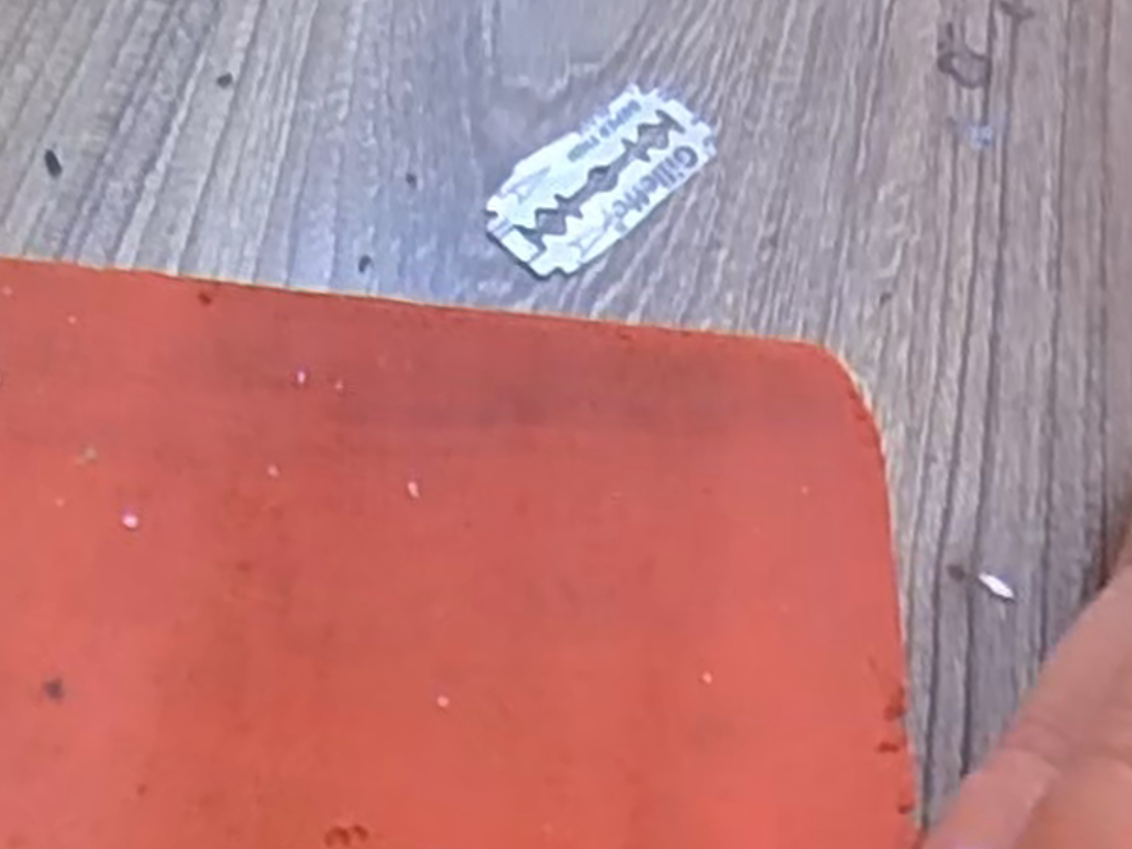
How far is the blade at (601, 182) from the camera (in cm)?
23.1
